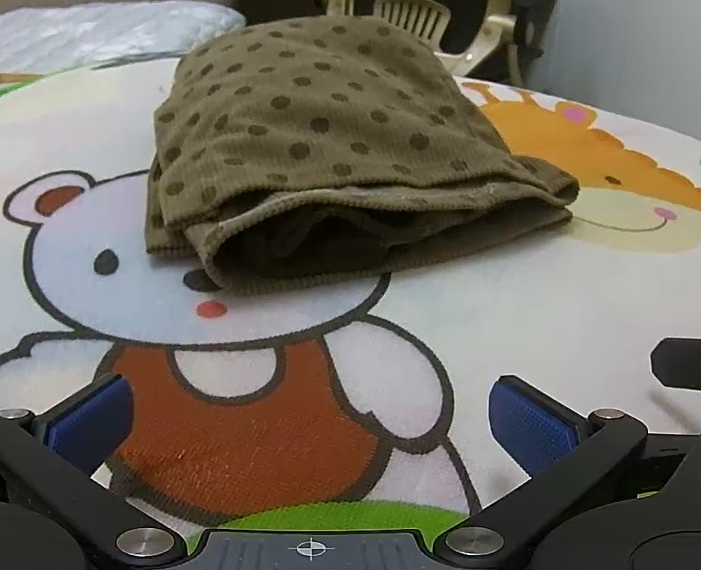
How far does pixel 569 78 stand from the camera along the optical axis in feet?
4.543

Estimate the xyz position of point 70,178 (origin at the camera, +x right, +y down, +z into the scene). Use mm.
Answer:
(-170, -64, 307)

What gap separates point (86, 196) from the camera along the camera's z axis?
0.288 meters

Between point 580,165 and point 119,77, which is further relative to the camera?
point 119,77

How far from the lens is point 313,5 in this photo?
138.5 cm

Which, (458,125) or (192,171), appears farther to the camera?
(458,125)

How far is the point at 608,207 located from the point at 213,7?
1026 millimetres

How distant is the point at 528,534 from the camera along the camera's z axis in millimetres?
66

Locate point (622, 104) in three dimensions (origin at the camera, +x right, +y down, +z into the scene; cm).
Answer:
(64.6, -40.9, 115.9)

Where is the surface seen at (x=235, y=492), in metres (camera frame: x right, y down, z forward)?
(-0.032, 0.060, 0.150)

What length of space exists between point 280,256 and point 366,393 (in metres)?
0.072

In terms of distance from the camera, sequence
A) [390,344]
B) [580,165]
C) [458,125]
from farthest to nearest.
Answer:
[580,165], [458,125], [390,344]

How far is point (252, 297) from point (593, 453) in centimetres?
16.7

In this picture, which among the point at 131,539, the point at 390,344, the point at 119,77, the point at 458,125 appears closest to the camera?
the point at 131,539

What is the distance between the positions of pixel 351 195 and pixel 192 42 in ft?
2.132

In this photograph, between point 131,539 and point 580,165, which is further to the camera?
point 580,165

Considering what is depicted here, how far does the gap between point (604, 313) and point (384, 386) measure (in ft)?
0.388

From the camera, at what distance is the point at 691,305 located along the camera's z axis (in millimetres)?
253

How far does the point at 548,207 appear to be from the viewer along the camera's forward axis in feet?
0.977

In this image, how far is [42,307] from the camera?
20.6 cm

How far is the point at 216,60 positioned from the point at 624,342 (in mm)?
275

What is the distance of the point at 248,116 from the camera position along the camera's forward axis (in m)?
0.267

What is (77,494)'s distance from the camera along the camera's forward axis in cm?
6.9
